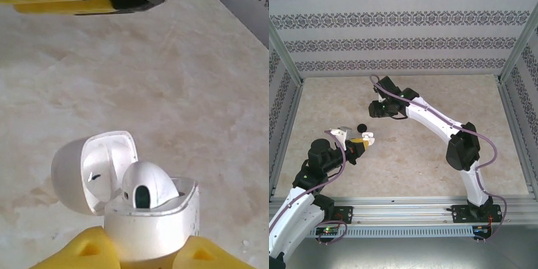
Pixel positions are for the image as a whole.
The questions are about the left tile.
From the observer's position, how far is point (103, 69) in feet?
1.576

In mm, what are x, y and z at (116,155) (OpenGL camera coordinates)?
(-5, -6, -105)

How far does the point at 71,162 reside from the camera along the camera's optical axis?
0.091 m

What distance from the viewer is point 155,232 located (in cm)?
8.2

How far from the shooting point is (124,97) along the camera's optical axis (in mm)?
464

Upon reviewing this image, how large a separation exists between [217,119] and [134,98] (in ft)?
0.430

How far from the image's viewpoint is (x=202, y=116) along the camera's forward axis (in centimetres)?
50.8

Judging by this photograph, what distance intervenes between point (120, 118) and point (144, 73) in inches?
4.24

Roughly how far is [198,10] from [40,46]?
408mm

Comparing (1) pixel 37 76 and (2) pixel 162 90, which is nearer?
(1) pixel 37 76

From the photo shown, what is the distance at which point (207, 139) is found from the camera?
18.84 inches

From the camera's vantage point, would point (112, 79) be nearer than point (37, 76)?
No

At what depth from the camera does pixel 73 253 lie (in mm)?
78

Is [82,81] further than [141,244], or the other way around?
[82,81]

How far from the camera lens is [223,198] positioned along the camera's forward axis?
1.377 feet

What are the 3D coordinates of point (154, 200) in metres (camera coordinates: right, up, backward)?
(0.005, -0.016, -0.089)

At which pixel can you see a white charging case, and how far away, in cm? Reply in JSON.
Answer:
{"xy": [152, 224], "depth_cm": 8.2}

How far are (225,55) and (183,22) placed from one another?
0.328 feet
